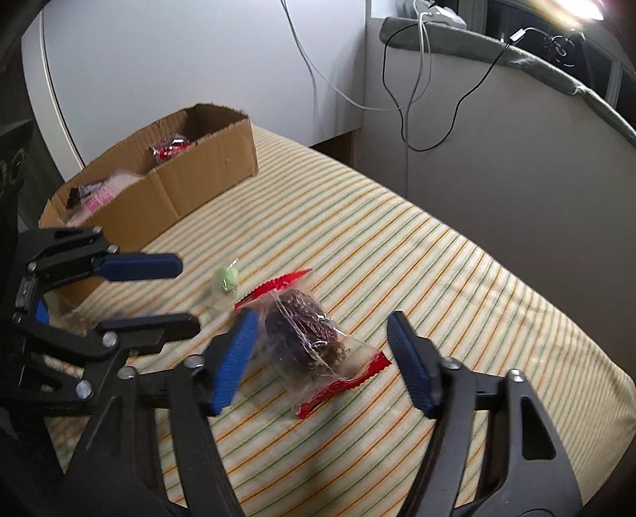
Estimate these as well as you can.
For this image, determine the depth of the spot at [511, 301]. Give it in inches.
It's about 5.5 in away.
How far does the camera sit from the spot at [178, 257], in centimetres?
It's 13.6 cm away.
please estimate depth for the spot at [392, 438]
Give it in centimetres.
The camera is 9.9 cm from the spot at [392, 438].
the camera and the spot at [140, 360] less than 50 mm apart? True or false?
false
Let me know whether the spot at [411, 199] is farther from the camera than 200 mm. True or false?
true
